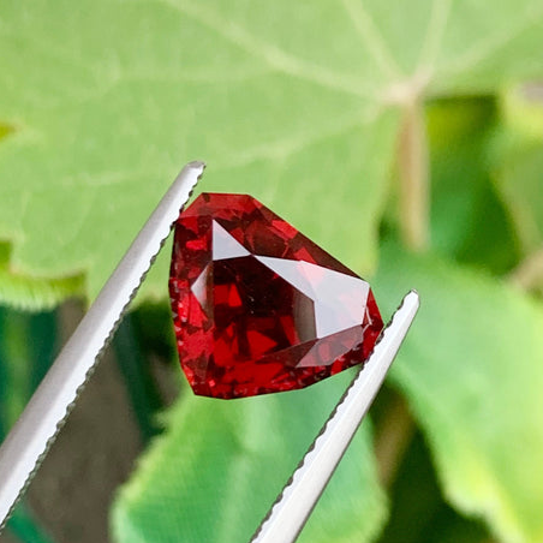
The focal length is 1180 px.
Not the pixel distance, the real one: how far is the green leaf near <234, 499> from the plant stem near <413, 177> (cm)?
2.9
Which object, the plant stem near <413, 177> or pixel <495, 167>, has more distance to the camera?
pixel <495, 167>
What's the length of the vector from pixel <276, 51> to pixel <316, 126> (cm)?
0.6
Distance of the green leaf near <234, 499> from the lens (cm)?
8.9
Estimate the camera's range to pixel <212, 490>. Use cm.
8.9
how far away is pixel <316, 126> from the camera in this shot
Use cm.
8.7
How far is pixel <495, 167> away from pixel <212, 490> (cm)?
4.8
Estimate the camera's range to pixel <276, 51>. Use cm.
8.6
